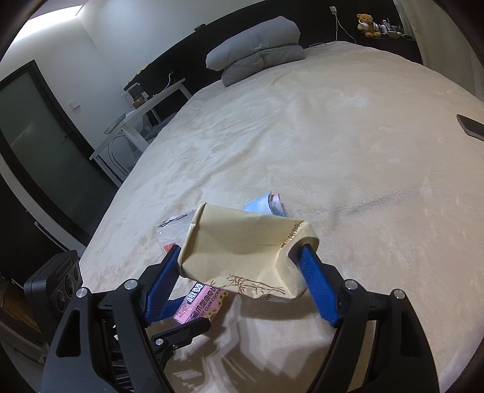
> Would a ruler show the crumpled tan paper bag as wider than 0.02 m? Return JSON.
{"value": true}
